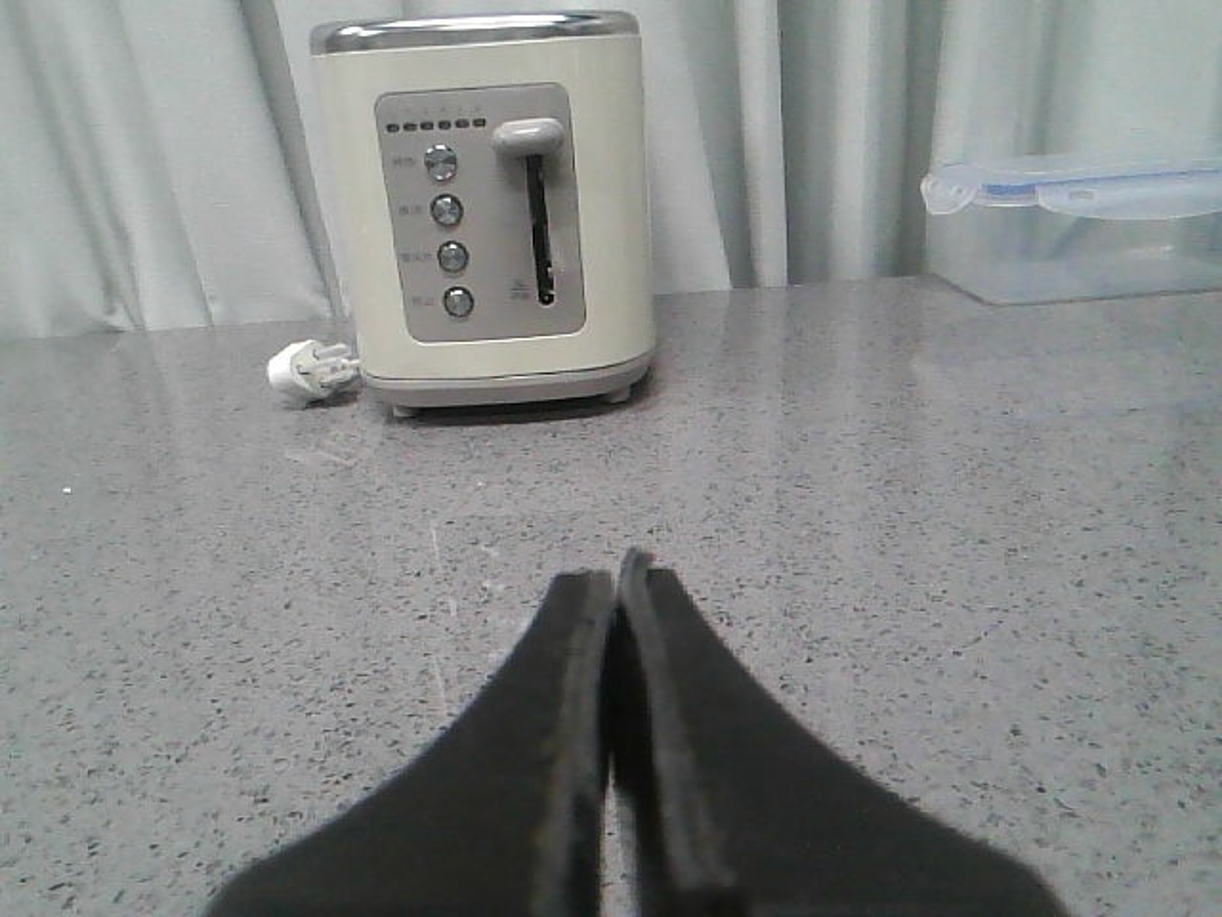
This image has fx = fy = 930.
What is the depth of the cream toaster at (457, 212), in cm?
42.1
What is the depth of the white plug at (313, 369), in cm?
50.6
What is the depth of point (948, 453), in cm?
38.8
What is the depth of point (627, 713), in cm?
10.1
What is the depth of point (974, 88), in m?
0.659
